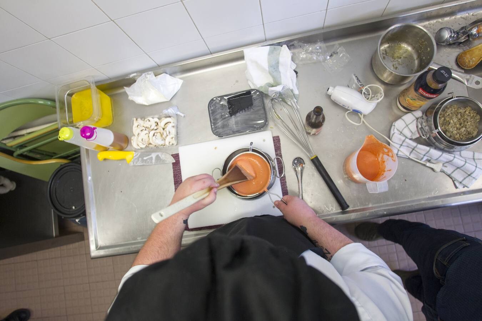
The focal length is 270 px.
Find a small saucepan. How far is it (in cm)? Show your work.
Location: (264, 158)
Opposite edges: (225, 159), (275, 180)
Size in the image = sqrt((275 - 225)^2 + (180 - 159)^2) = 54 px
Actual size ≈ 16.8 cm
Distance from the camera = focal length * actual size / size in the image = 270 * 16.8 / 54 = 84.0 cm
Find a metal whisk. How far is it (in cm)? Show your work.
Location: (299, 134)
Opposite edges: (274, 93), (346, 209)
Size in the image = sqrt((346 - 274)^2 + (209 - 93)^2) = 137 px
Actual size ≈ 44.9 cm
Distance from the camera = focal length * actual size / size in the image = 270 * 44.9 / 137 = 88.5 cm
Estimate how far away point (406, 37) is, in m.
0.861
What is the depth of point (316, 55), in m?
0.921
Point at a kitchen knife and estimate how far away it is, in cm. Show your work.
Location: (137, 157)
Opposite edges: (97, 154), (173, 159)
Size in the image = sqrt((173 - 97)^2 + (159 - 154)^2) = 76 px
Actual size ≈ 26.5 cm
Distance from the camera = focal length * actual size / size in the image = 270 * 26.5 / 76 = 94.1 cm
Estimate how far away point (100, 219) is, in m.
0.961
